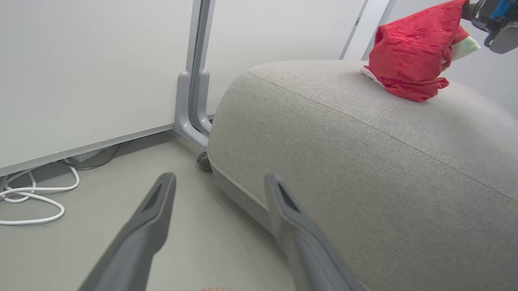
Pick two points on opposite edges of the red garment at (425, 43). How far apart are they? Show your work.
Actual size ~ 10.7 cm
Endpoints: (382, 25), (451, 54)
Size in the image = sqrt((451 - 382)**2 + (54 - 25)**2) = 75 px
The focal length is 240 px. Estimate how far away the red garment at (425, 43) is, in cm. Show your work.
Distance = focal length * actual size / size in the image = 240 * 10.7 / 75 = 34.2 cm
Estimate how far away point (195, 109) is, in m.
0.763
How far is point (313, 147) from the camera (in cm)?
35.6
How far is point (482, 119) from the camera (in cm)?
37.0
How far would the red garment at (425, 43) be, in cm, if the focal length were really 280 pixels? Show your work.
Distance = focal length * actual size / size in the image = 280 * 10.7 / 75 = 39.9 cm
